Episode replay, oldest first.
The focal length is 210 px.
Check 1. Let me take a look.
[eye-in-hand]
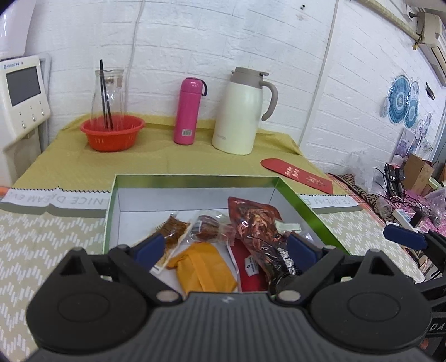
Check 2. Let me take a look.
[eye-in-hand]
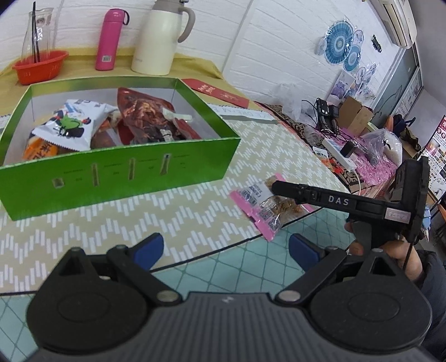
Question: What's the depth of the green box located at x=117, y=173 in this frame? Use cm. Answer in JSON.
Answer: {"estimate_cm": 17.1}

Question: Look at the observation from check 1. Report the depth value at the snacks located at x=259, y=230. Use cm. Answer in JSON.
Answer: {"estimate_cm": 26.8}

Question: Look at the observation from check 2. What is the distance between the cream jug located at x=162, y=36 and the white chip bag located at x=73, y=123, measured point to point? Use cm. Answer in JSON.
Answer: {"estimate_cm": 45.9}

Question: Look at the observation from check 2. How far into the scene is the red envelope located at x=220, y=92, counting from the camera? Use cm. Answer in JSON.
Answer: {"estimate_cm": 57.2}

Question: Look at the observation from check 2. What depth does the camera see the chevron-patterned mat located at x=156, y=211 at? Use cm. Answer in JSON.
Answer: {"estimate_cm": 20.6}

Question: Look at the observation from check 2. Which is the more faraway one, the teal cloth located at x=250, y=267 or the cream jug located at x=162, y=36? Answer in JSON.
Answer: {"estimate": "cream jug"}

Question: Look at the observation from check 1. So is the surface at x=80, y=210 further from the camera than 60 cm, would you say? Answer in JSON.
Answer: {"estimate": false}

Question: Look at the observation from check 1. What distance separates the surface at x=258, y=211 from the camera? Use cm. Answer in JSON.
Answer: {"estimate_cm": 29.5}

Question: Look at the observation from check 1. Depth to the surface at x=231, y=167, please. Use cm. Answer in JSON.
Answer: {"estimate_cm": 53.2}

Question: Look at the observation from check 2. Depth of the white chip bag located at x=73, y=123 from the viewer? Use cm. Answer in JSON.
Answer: {"estimate_cm": 16.5}

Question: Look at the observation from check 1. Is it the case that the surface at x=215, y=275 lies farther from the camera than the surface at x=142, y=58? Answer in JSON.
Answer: {"estimate": false}

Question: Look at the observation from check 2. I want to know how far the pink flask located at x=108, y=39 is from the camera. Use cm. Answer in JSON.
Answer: {"estimate_cm": 40.3}

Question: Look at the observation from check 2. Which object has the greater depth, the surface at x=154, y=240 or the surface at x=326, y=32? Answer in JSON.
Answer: {"estimate": "surface at x=326, y=32"}

